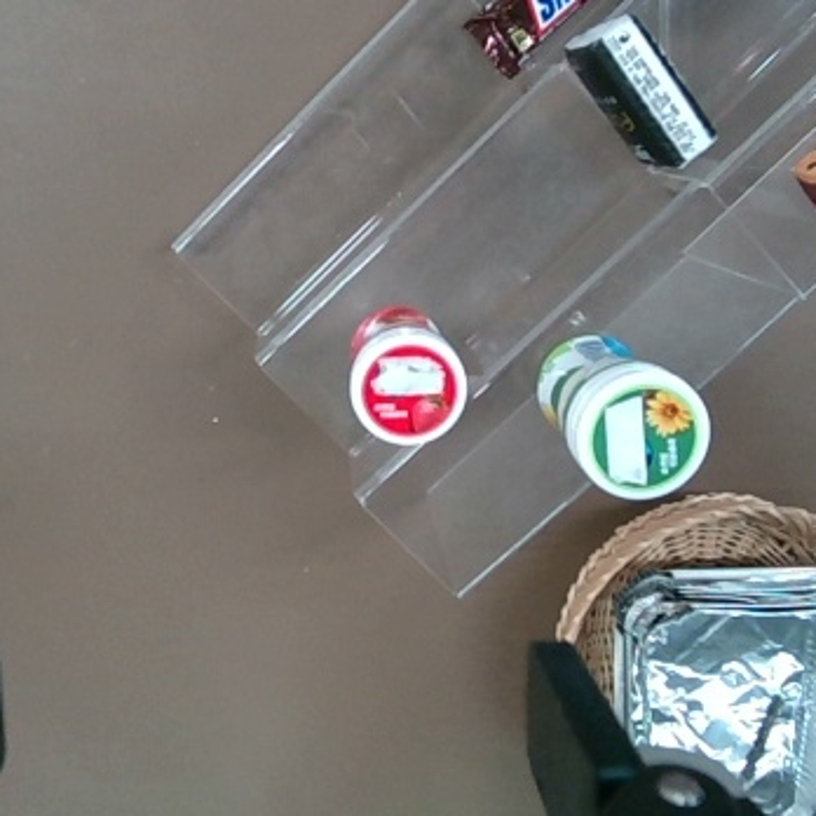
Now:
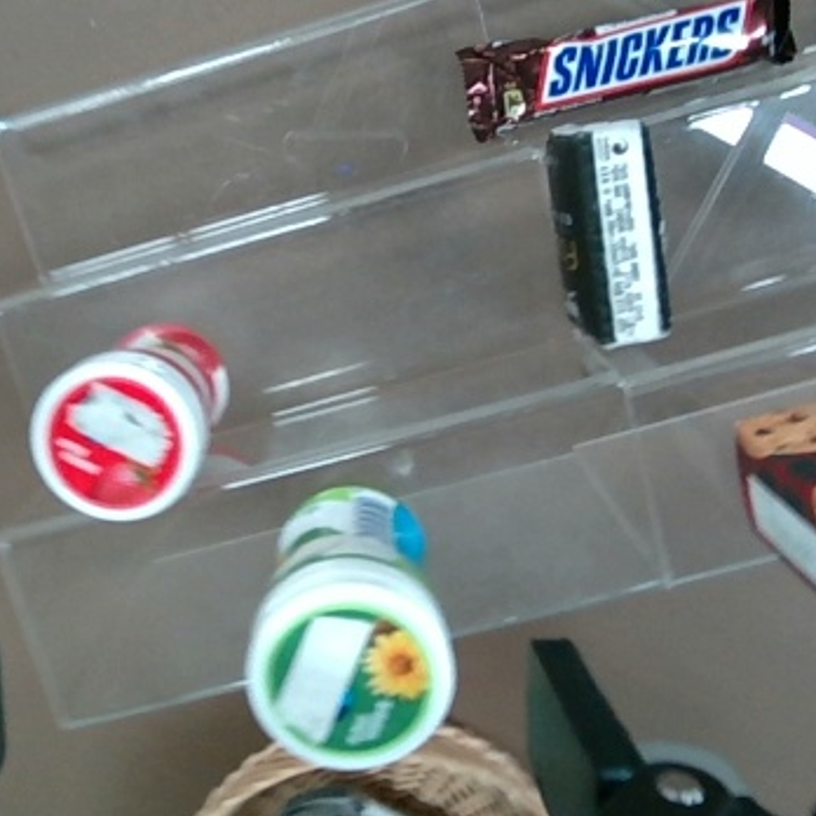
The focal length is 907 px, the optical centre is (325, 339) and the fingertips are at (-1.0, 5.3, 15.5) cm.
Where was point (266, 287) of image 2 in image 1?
[427, 251]
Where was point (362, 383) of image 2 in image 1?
[525, 279]
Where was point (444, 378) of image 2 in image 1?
[580, 246]
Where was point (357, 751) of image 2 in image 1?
[670, 477]
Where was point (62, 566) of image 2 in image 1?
[405, 493]
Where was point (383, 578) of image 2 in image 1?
[630, 369]
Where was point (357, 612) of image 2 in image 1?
[627, 394]
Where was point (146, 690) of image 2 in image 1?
[497, 545]
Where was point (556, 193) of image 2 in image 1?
[593, 87]
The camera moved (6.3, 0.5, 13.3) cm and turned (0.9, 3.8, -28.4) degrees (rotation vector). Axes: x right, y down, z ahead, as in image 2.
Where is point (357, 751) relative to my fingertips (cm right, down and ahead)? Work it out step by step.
Same point in image 1: (670, 477)
Lens distortion: small
Without the rotation = (670, 477) rotated by (-0.9, -3.8, 28.4) degrees = (498, 619)
Parallax in x = 498 - 357 = 141 px
Pixels from centre = 498 - 325 = 173 px
Depth = (focal length × move right - pixels from centre × move ahead) / parallax = (907 × 6.3 - 173 × 13.3) / 141 = (5714.1 - 2300.9) / 141 = 3413.2 / 141 = 24.2 cm
Right of the camera = (x - centre x) × depth / focal length = (357 - 325) × 24.2 / 907 = 0.9 cm
Down from the camera = (y - centre y) × depth / focal length = (751 - 339) × 24.2 / 907 = 11.0 cm
From the fingertips = (right, down, depth) - fingertips = (0.9, 11.0, 24.2) - (-1.0, 5.3, 15.5) = (1.9, 5.7, 8.7) cm
Would the fingertips close on that exact spot? no
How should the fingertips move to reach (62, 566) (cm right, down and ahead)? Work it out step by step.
Same point in image 1: (405, 493)
Lens distortion: small
Without the rotation = (405, 493) rotated by (-0.9, -3.8, 28.4) degrees = (261, 512)
Parallax in x = 261 - 62 = 199 px
Pixels from centre = 261 - 325 = -64 px
Depth = (focal length × move right - pixels from centre × move ahead) / parallax = (907 × 6.3 - (-64) × 13.3) / 199 = (5714.1 - (-851.2)) / 199 = 6565.3 / 199 = 33.0 cm
Right of the camera = (x - centre x) × depth / focal length = (62 - 325) × 33.0 / 907 = -9.6 cm
Down from the camera = (y - centre y) × depth / focal length = (566 - 339) × 33.0 / 907 = 8.3 cm
From the fingertips = (right, down, depth) - fingertips = (-9.6, 8.3, 33.0) - (-1.0, 5.3, 15.5) = (-8.6, 3.0, 17.5) cm
Would the fingertips close on that exact spot? no
